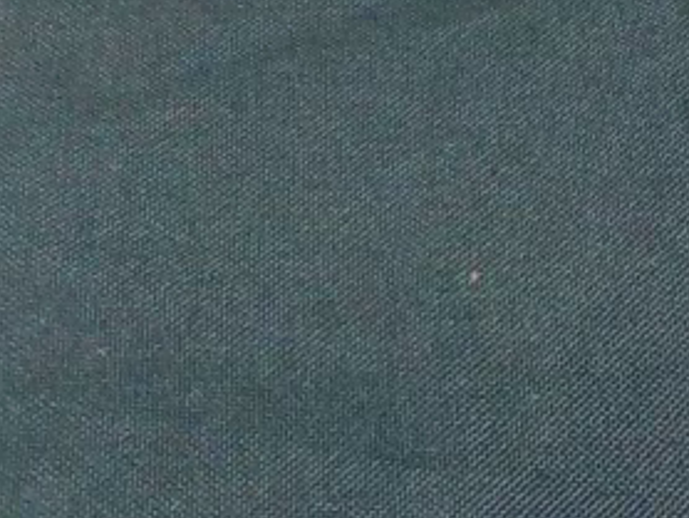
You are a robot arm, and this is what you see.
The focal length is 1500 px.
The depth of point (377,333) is 0.405 m.
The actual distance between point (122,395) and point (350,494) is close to 0.067 m.
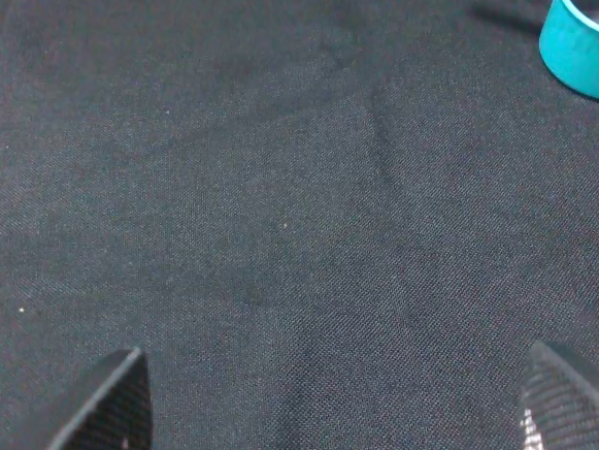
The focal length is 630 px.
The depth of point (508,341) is 0.368 m.
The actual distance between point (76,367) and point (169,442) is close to 0.071 m.
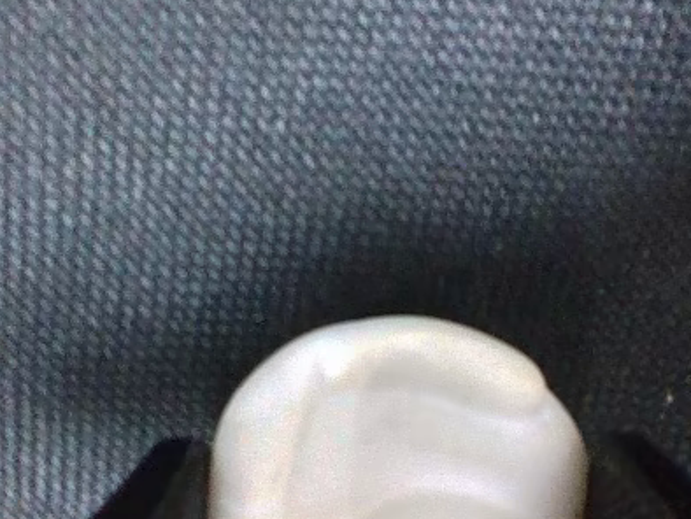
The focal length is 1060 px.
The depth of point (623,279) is 0.127 m.
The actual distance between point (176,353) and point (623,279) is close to 0.055 m.
